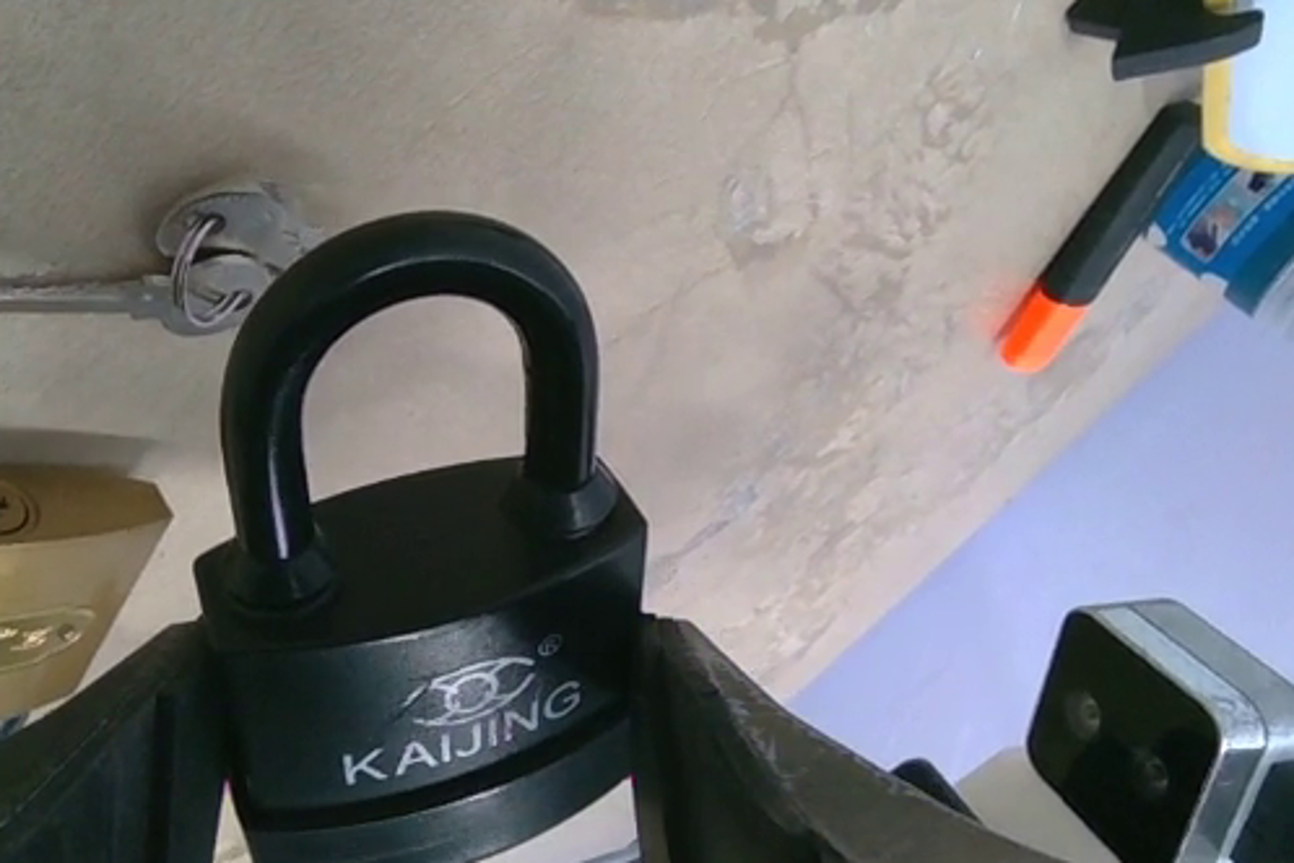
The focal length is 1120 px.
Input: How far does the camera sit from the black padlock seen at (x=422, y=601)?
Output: around 5 inches
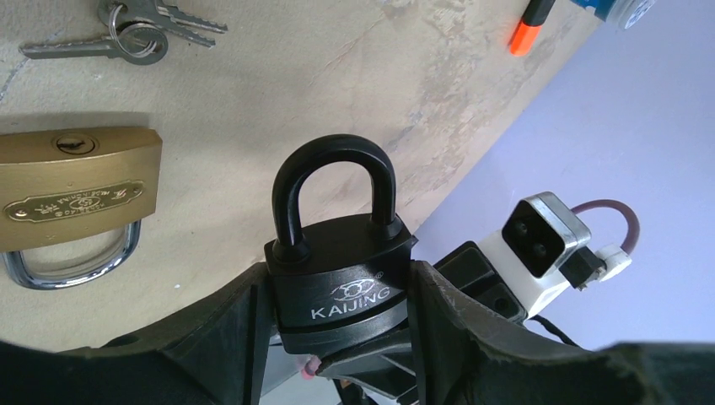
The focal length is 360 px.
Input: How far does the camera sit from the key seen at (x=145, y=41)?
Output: around 5 inches
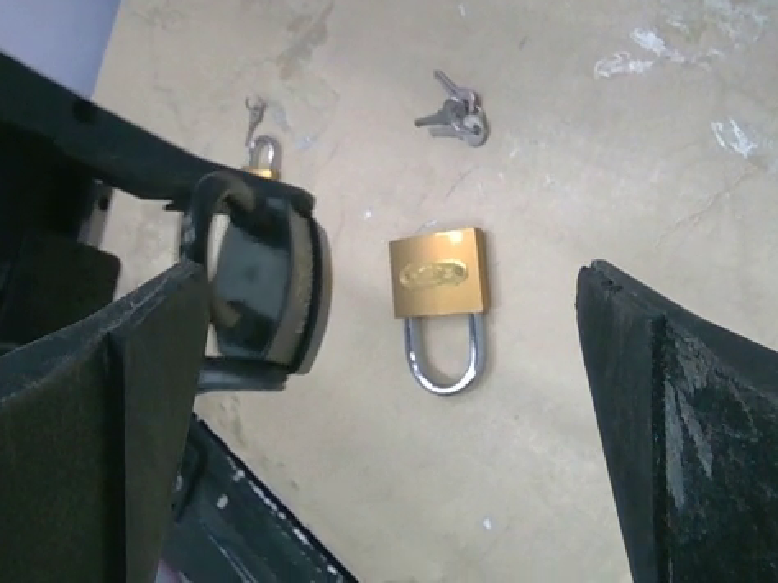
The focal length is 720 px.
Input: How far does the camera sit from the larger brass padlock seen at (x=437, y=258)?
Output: around 17 inches
